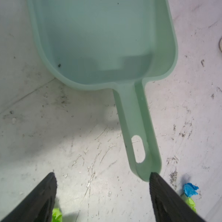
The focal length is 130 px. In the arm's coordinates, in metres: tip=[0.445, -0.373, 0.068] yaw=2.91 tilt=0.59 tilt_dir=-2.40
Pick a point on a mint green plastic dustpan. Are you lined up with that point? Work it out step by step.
Mint green plastic dustpan: at (103, 42)
Going straight down, the gripper lands at: (88, 160)
Gap right in the image ≈ 0.015 m
Gap up in the image ≈ 0.119 m
Image right, in the arm's axes = (cos(yaw), sin(yaw)) = (cos(2.91), sin(2.91)) = (-0.973, 0.230)
Image up, in the arm's axes = (-sin(yaw), cos(yaw)) = (-0.230, -0.973)
Move = gap right · image right + gap up · image up = 0.015 · (-0.973, 0.230) + 0.119 · (-0.230, -0.973) = (-0.042, -0.112) m
Target = tip + move = (0.445, -0.373) + (-0.042, -0.112) = (0.403, -0.485) m
Length of the move = √((-0.042)² + (-0.112)²) = 0.120 m
Lined up (within 0.02 m)? 0.120 ≥ 0.02, so no
